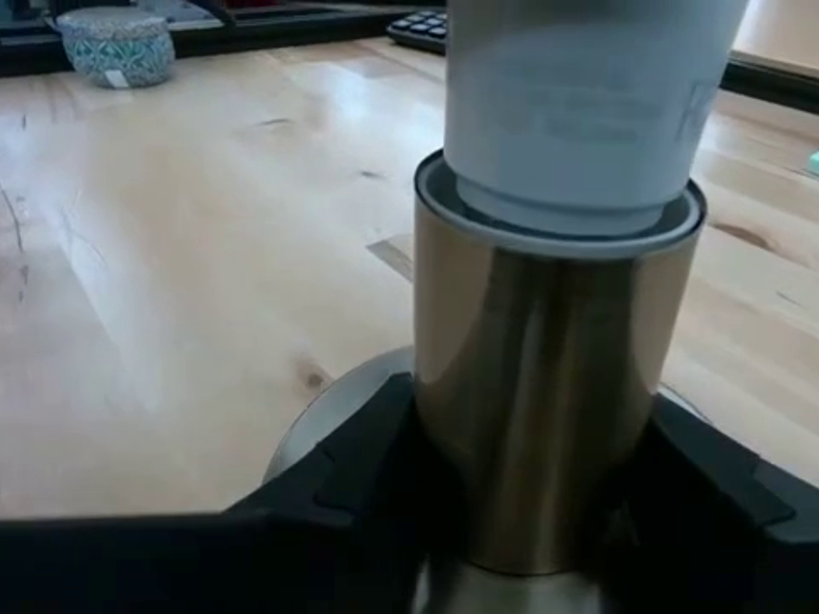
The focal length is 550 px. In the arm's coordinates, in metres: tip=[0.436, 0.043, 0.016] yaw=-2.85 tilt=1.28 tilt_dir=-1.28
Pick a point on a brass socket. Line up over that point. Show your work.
Brass socket: pixel (550, 367)
Spot straight below the gripper: (520, 499)
Error right in the image ≈ 0.000 m
Error up in the image ≈ -0.026 m (measured parallel to the ground, though from here the point appears above the landing spot)
Image right, in the arm's axes = (cos(yaw), sin(yaw)) = (cos(-2.85), sin(-2.85)) = (-0.958, -0.287)
Image up, in the arm's axes = (-sin(yaw), cos(yaw)) = (0.287, -0.958)
Move = error right × image right + error up × image up = 0.000 × (-0.958, -0.287) + (-0.026) × (0.287, -0.958) = (-0.007, 0.025) m
Goal = tip + move = (0.436, 0.043) + (-0.007, 0.025) = (0.429, 0.068) m
Length of the move = √((-0.007)² + 0.025²) = 0.026 m
Lined up already (within 0.02 m)? 0.026 ≥ 0.02, so no
